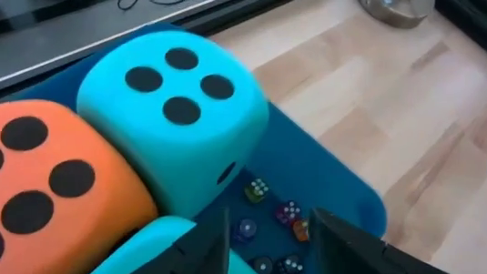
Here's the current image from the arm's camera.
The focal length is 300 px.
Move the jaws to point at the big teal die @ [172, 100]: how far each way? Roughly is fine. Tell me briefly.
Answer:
Roughly 44 millimeters left and 37 millimeters up.
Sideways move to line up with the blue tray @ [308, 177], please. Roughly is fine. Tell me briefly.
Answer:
Approximately 31 millimeters right.
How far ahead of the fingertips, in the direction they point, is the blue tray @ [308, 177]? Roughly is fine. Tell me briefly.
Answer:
I'd say 81 millimeters.
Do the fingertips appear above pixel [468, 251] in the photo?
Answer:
Yes.
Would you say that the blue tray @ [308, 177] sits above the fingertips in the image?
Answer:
Yes.
